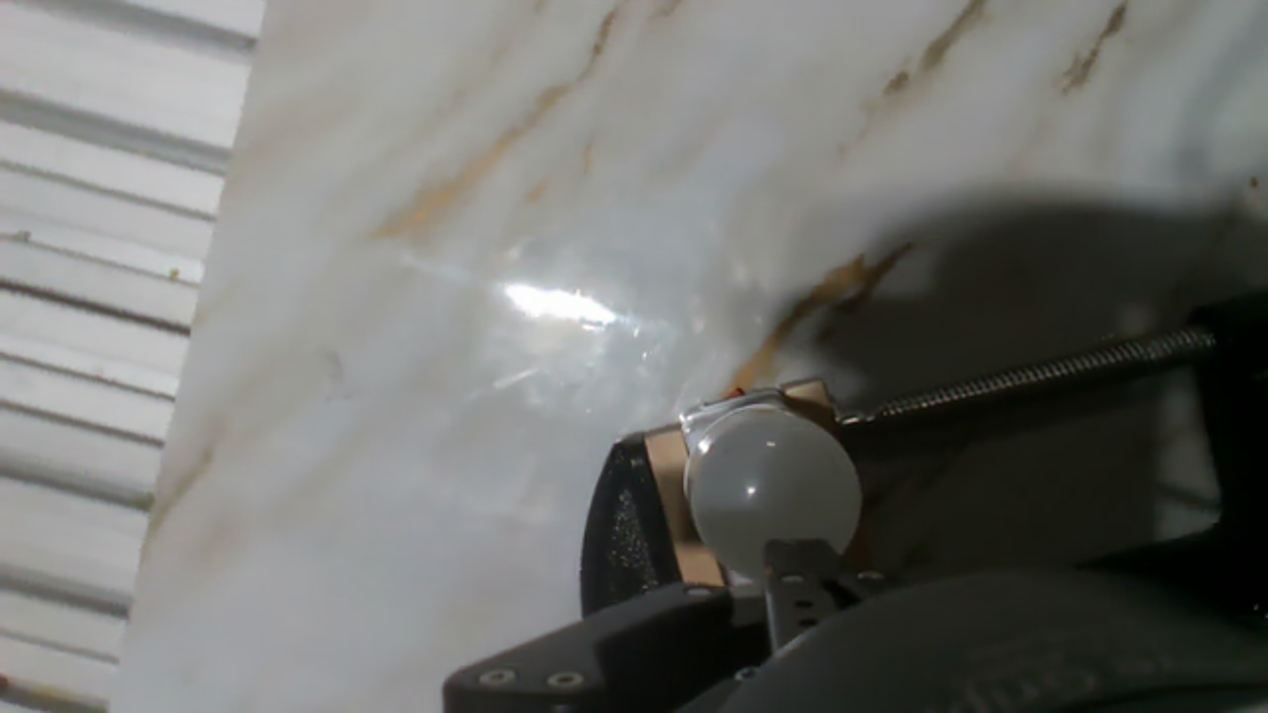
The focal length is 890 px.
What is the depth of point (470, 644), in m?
0.36
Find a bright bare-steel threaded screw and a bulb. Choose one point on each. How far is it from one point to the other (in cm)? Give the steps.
Bright bare-steel threaded screw: pixel (1124, 359), depth ≈ 34.8 cm
Bulb: pixel (773, 476), depth ≈ 25.0 cm
Gap across the image ≈ 15.3 cm
Depth gap = 34.8 − 25.0 = 9.8 cm
Distance = √(gap across the image² + depth gap²) = √(15.3² + 9.8²) = 18.2 cm
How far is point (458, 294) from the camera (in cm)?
36.0
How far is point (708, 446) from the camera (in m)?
0.25
